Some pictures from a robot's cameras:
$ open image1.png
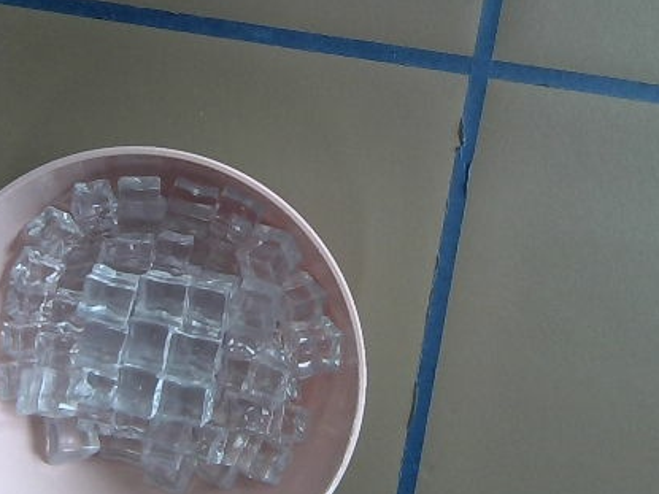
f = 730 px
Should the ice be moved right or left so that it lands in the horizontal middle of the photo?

right

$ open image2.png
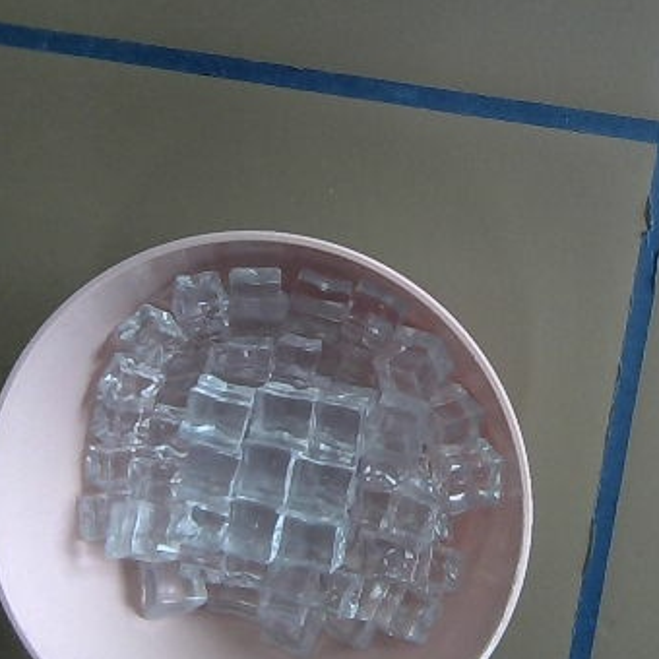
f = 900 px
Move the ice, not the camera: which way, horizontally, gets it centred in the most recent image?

right

